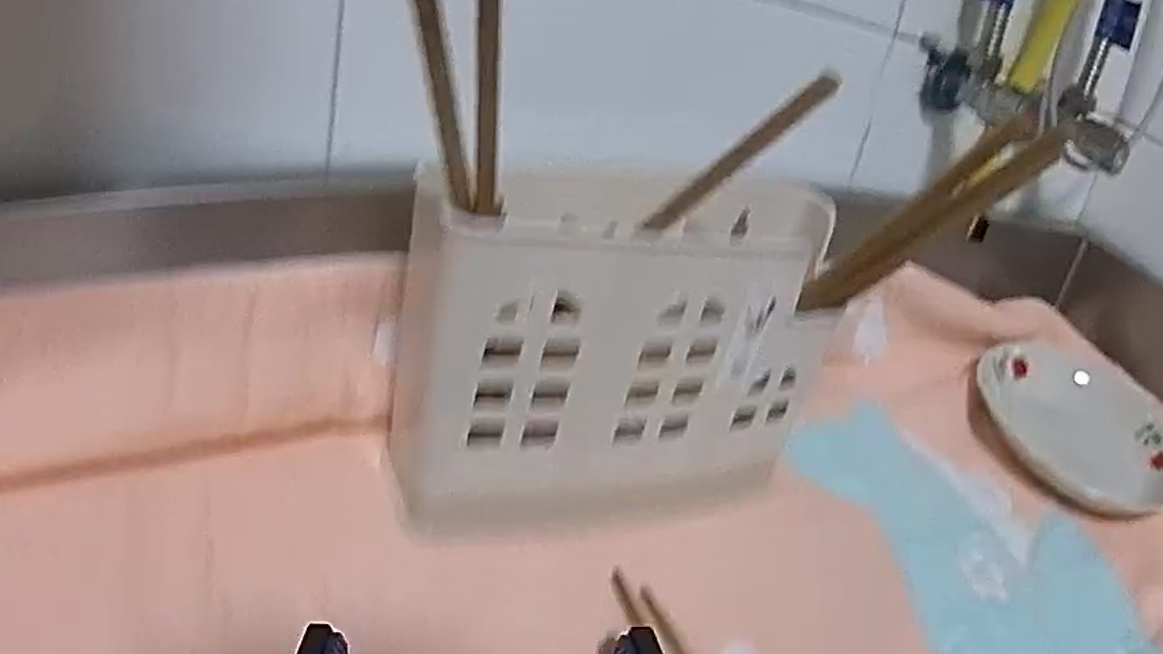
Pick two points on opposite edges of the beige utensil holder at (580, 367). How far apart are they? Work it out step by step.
Actual span: about 14.8 cm
Edges: (610, 513), (618, 174)
Apparent span = sqrt((618 - 610)^2 + (513 - 174)^2) = 339 px
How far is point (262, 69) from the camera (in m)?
0.330
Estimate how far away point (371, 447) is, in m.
0.393
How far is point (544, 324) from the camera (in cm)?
29.9
